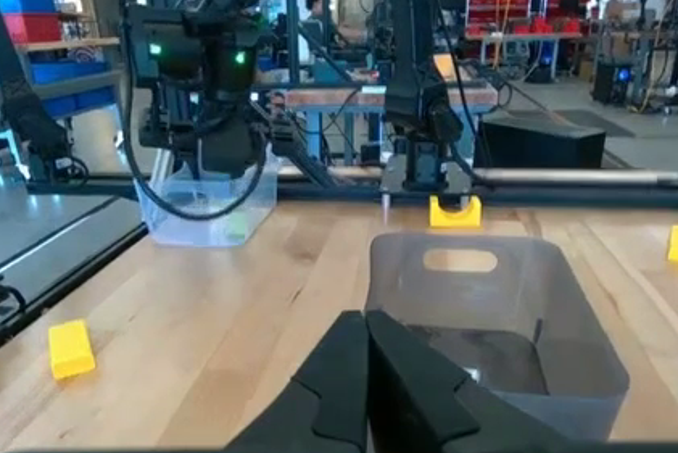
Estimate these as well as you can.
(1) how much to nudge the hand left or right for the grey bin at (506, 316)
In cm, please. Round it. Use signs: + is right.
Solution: 14
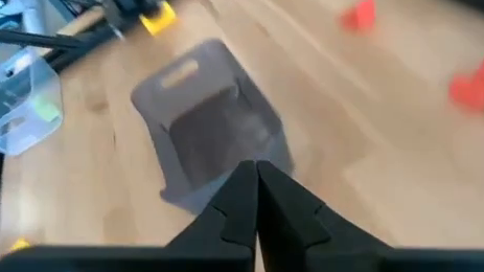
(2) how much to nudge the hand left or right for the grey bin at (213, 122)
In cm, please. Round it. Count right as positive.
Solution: -2
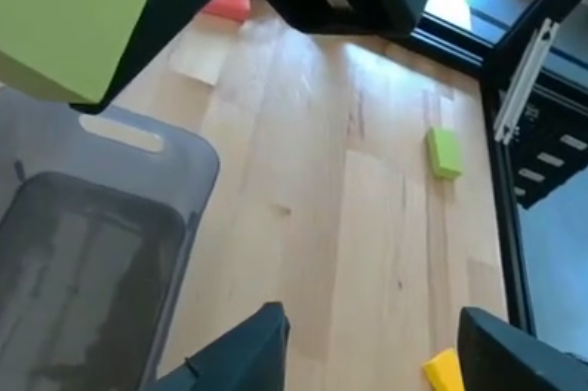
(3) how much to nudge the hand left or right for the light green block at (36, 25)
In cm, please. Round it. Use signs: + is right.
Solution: -7
